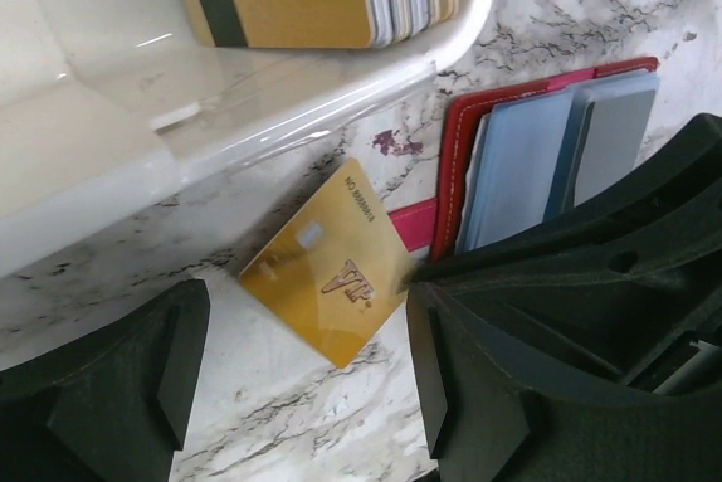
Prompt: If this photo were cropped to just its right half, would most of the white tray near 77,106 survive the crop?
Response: no

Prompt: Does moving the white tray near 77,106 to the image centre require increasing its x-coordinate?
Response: yes

